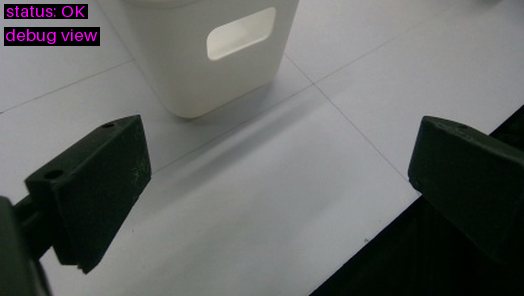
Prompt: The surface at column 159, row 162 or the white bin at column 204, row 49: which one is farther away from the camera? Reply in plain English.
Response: Looks like the surface at column 159, row 162.

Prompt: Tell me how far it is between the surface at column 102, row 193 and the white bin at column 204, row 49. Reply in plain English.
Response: That's roughly 8.6 cm.

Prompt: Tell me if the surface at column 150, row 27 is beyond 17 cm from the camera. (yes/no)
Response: no

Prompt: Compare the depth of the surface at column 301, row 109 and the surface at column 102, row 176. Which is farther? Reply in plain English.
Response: I'd go with the surface at column 301, row 109.

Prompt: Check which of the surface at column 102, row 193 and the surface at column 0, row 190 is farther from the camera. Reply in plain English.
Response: Farther: the surface at column 0, row 190

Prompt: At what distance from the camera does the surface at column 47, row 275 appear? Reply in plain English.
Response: About 13.3 cm.

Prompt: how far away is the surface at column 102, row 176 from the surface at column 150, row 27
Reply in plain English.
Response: roughly 7.0 cm

